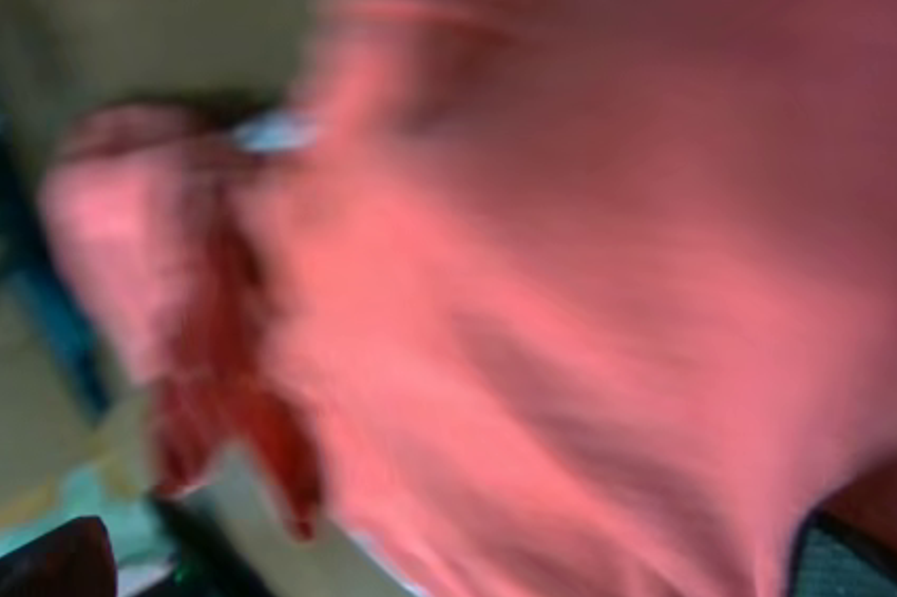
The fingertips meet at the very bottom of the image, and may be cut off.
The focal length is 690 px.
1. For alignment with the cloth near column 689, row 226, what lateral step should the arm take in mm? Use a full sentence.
To be in line with the cloth near column 689, row 226, the fingertips should slide 32 mm to the right.
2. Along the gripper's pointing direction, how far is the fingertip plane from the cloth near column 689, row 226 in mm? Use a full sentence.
Measured along the approach axis, the fingertips are short of the cloth near column 689, row 226 by 16 mm.
